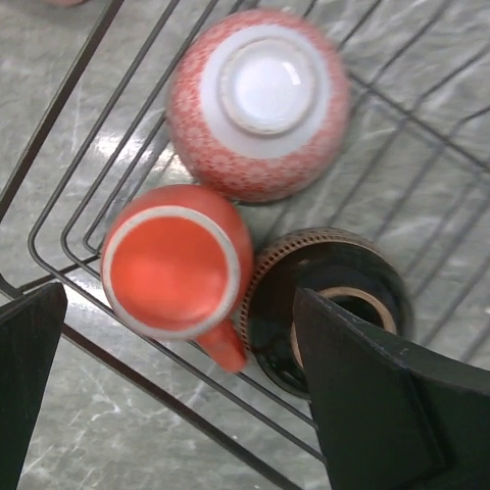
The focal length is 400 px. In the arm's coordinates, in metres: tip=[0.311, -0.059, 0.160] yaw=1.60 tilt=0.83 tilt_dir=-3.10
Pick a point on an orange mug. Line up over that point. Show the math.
Orange mug: pixel (177, 259)
Spot straight below the gripper: (181, 287)
Gap right in the picture ~ -0.003 m
Gap up in the picture ~ 0.012 m
Picture right, in the arm's axes = (cos(yaw), sin(yaw)) = (cos(1.60), sin(1.60)) = (-0.029, 1.000)
Picture up, in the arm's axes = (-sin(yaw), cos(yaw)) = (-1.000, -0.029)
Move = gap right * picture right + gap up * picture up = -0.003 * (-0.029, 1.000) + 0.012 * (-1.000, -0.029) = (-0.012, -0.003) m
New position = tip + move = (0.311, -0.059) + (-0.012, -0.003) = (0.299, -0.062) m
Length of the move = sqrt((-0.012)**2 + (-0.003)**2) = 0.012 m
Lined up to begin with (within 0.02 m)? 0.012 < 0.02, so yes
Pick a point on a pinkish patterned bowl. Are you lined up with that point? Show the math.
Pinkish patterned bowl: pixel (260, 91)
Spot straight below the gripper: (181, 287)
Gap right in the picture ~ 0.037 m
Gap up in the picture ~ 0.094 m
Picture right, in the arm's axes = (cos(yaw), sin(yaw)) = (cos(1.60), sin(1.60)) = (-0.029, 1.000)
Picture up, in the arm's axes = (-sin(yaw), cos(yaw)) = (-1.000, -0.029)
Move = gap right * picture right + gap up * picture up = 0.037 * (-0.029, 1.000) + 0.094 * (-1.000, -0.029) = (-0.095, 0.034) m
New position = tip + move = (0.311, -0.059) + (-0.095, 0.034) = (0.216, -0.025) m
Length of the move = sqrt((-0.095)**2 + 0.034**2) = 0.101 m
Lined up (within 0.02 m)? 0.101 >= 0.02, so no
